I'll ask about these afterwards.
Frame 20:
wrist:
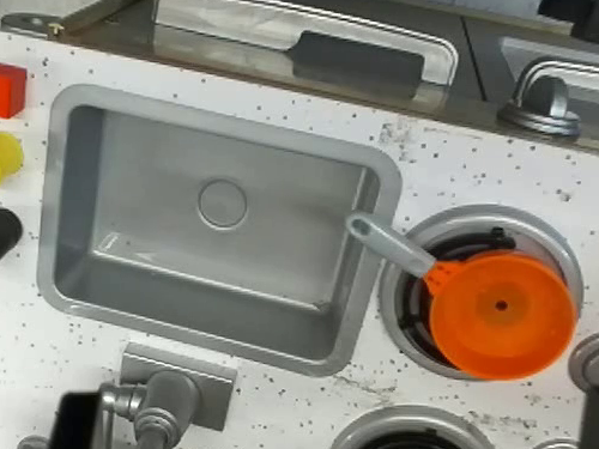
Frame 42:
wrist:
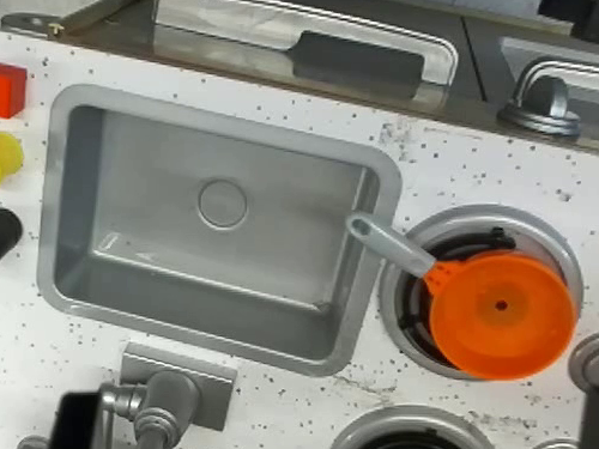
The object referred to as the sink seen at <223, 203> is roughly 25.0 cm long.
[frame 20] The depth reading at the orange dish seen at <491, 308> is 59.3 cm.
